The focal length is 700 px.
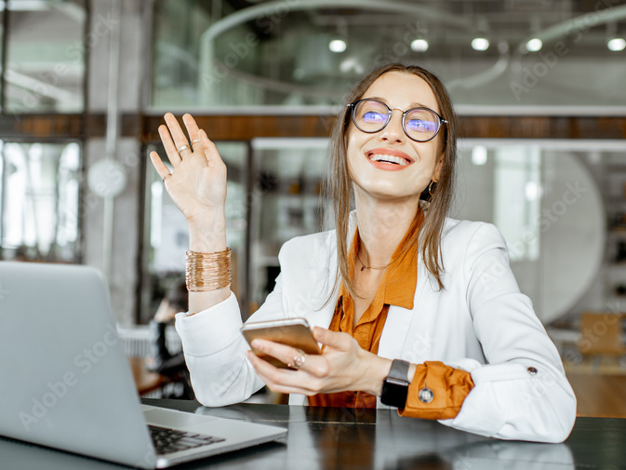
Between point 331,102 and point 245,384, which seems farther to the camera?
point 331,102

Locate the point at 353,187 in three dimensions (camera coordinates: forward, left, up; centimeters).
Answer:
(205, -12, 14)

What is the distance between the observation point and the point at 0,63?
23.5ft

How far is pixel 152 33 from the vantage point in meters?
7.16

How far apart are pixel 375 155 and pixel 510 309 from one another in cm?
53

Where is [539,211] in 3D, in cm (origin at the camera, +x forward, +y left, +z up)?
(968, -312, 32)

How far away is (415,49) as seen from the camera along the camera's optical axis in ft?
24.5

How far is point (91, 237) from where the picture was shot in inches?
272

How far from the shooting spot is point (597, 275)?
1048 cm

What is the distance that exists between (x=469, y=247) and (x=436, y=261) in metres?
0.09

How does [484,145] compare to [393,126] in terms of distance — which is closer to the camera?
[393,126]

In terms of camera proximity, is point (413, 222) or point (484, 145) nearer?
point (413, 222)

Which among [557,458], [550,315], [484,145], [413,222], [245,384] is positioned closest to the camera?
[557,458]

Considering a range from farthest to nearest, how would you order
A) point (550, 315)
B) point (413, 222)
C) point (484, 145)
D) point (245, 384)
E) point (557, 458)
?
point (550, 315), point (484, 145), point (413, 222), point (245, 384), point (557, 458)

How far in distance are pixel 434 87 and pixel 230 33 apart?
5.68m

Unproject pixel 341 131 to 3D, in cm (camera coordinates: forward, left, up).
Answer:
(201, -8, 30)

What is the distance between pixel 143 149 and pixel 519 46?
4071 millimetres

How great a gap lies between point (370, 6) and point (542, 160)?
15.3 ft

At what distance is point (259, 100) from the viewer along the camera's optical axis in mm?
7070

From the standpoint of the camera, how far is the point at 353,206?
2.14 m

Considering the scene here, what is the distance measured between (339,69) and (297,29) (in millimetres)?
619

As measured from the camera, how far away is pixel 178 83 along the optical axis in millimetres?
7171

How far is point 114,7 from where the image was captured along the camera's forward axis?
7.00m
